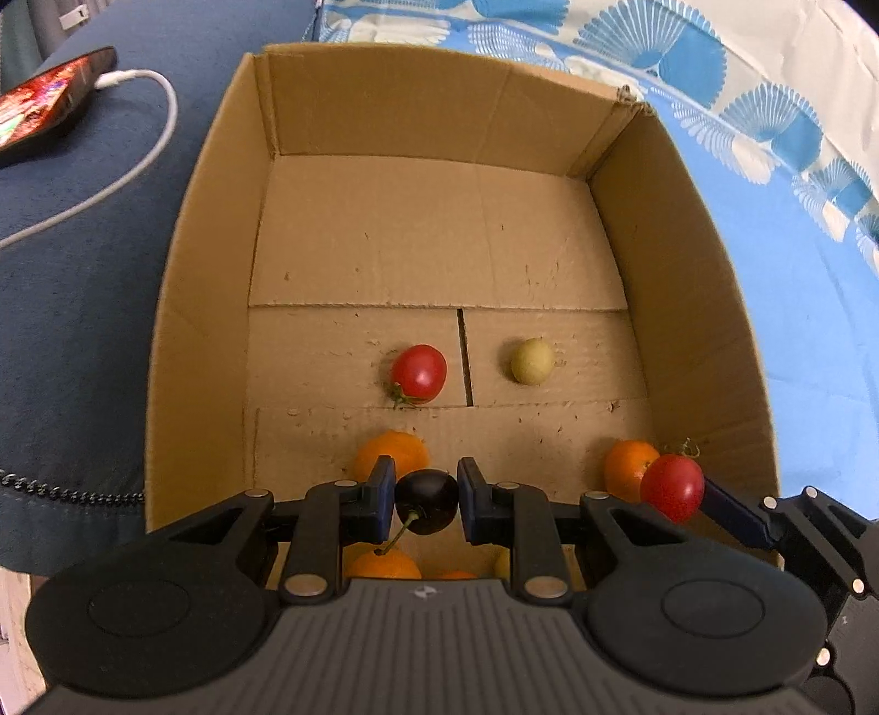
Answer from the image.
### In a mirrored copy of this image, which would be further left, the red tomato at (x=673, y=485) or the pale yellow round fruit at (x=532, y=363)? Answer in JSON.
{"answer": "the red tomato"}

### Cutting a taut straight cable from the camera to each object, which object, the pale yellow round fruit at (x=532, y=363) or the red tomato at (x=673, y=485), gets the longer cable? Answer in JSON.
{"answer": "the pale yellow round fruit"}

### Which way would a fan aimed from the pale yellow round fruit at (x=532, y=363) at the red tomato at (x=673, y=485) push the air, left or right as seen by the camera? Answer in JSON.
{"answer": "right"}

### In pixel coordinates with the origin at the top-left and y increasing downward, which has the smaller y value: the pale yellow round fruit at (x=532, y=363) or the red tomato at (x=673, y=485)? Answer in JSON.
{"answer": "the pale yellow round fruit"}

